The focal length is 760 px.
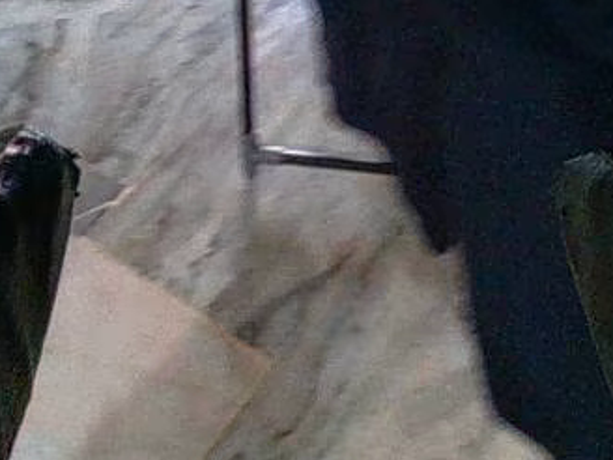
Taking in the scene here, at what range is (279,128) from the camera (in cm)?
106.7

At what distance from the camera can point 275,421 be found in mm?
838

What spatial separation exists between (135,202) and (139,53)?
0.992 ft

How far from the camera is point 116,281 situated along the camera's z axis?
941 mm

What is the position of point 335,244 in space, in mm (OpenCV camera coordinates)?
(35, 16, 954)

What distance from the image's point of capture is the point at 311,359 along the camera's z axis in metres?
0.874

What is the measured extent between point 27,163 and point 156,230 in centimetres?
91.3

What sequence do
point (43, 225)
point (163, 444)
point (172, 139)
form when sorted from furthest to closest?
point (172, 139) > point (163, 444) > point (43, 225)

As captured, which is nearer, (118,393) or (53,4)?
(118,393)

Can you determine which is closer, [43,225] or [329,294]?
[43,225]

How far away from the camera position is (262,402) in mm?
849

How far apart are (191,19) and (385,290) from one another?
23.12 inches

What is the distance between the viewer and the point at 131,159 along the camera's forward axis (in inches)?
41.40

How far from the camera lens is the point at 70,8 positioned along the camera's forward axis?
125.6 centimetres

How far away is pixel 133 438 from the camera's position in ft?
2.742

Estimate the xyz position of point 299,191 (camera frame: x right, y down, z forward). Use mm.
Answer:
(-9, -52, 1001)

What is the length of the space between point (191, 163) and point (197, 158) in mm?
12

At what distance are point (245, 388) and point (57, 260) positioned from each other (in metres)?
0.784

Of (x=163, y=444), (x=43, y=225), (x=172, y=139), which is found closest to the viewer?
(x=43, y=225)

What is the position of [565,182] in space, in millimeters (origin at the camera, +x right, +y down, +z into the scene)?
(34, -6, 101)

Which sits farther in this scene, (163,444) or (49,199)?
(163,444)

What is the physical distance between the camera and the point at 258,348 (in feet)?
2.901

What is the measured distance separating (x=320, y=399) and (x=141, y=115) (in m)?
0.504
